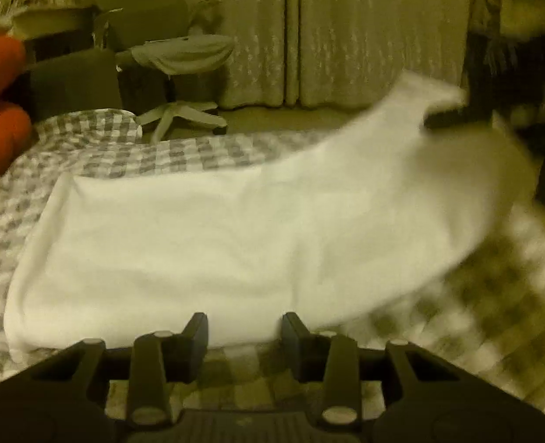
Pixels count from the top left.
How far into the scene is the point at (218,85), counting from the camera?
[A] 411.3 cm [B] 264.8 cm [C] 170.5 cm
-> C
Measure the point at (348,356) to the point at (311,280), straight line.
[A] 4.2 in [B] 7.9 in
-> A
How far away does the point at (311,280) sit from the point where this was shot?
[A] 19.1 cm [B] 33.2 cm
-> A
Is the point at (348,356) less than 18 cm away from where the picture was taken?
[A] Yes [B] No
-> A
